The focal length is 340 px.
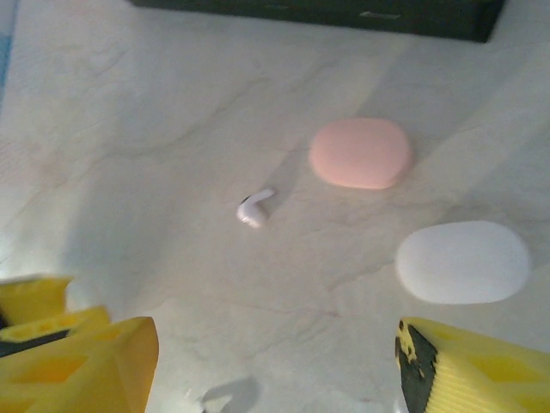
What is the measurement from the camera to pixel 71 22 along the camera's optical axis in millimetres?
445

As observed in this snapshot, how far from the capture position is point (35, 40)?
1.640ft

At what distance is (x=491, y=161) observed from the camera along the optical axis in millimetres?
183

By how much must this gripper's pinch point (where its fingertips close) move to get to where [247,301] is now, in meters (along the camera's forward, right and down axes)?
(0.170, -0.019, 0.038)

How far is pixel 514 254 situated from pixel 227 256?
19.3cm

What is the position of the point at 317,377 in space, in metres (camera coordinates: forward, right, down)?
(0.228, 0.032, 0.115)

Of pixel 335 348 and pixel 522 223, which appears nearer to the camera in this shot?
pixel 522 223

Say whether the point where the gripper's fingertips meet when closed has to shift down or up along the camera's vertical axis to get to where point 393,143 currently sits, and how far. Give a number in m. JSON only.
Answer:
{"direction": "up", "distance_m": 0.071}

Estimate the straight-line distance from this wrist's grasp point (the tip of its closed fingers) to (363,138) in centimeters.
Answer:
13.9

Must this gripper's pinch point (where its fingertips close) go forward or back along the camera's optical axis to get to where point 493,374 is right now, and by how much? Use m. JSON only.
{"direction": "back", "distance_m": 0.023}

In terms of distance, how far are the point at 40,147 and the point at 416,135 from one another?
489 mm

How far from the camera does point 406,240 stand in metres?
0.181

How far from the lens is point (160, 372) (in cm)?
31.0

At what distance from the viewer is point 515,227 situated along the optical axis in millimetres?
176

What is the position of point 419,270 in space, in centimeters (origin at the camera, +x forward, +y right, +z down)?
(17.5, 7.7, 3.3)

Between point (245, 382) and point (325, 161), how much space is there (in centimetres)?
17.9

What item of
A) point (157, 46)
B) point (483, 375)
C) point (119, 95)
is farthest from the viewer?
point (119, 95)

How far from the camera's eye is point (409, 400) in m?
0.085

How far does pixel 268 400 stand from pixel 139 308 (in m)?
0.159

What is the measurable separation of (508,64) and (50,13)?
1.877 ft

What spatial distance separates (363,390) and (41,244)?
0.439 meters

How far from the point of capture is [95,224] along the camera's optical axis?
382 millimetres

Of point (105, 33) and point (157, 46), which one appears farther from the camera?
point (105, 33)

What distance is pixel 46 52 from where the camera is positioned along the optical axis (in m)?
0.478

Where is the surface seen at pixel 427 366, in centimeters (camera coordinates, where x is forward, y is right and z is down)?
(7.5, 3.5, 3.6)

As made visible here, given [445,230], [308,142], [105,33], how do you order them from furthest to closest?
[105,33] > [308,142] > [445,230]
